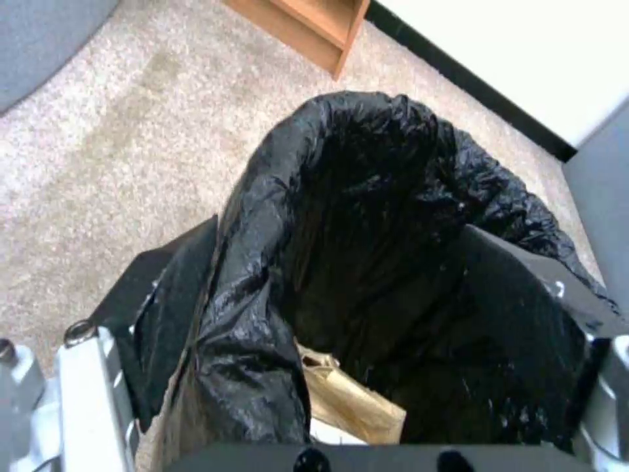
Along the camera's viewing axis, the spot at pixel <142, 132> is 18.0 inches out.
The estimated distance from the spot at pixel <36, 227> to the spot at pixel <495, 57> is 44.0 inches.
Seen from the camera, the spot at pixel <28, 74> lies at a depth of 15.6 inches.
